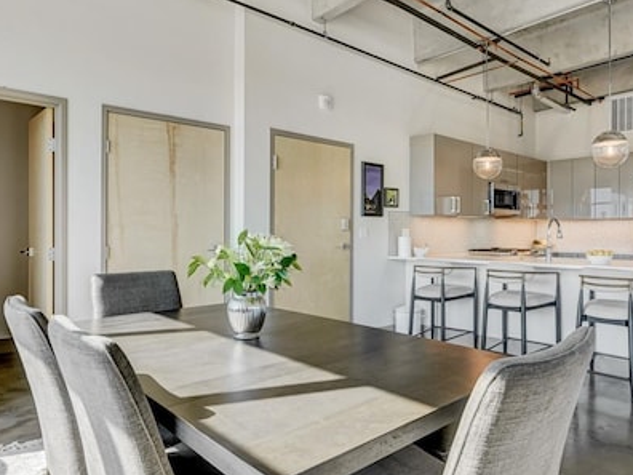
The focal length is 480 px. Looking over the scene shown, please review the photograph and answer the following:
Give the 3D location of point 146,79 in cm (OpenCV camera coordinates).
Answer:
(-131, -125, 394)

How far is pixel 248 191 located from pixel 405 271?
7.36 ft

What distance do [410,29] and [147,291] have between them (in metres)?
4.49

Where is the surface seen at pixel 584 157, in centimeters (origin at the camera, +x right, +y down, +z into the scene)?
(414, -124, 693)

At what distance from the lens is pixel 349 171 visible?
16.9 feet

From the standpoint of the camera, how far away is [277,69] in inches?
181

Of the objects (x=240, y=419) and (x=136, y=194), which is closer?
(x=240, y=419)

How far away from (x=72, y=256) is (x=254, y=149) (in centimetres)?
171

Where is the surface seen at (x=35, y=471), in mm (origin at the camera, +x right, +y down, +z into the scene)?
(-1400, 1181, 2636)

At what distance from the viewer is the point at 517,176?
689cm

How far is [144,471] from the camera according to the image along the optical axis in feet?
3.65

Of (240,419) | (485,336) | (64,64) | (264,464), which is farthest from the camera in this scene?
(485,336)

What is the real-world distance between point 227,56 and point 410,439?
13.1 ft

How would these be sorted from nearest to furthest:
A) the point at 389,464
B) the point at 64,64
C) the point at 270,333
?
the point at 389,464 → the point at 270,333 → the point at 64,64

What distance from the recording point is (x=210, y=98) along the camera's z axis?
4290mm

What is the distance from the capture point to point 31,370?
1673 mm

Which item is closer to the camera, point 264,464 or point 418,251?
point 264,464

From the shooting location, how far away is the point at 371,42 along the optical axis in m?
5.31

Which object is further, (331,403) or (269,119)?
(269,119)

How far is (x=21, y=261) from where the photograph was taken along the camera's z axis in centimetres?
538

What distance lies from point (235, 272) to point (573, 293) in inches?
131

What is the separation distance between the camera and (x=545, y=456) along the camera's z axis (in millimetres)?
958

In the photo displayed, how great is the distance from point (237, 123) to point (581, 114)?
19.1 feet
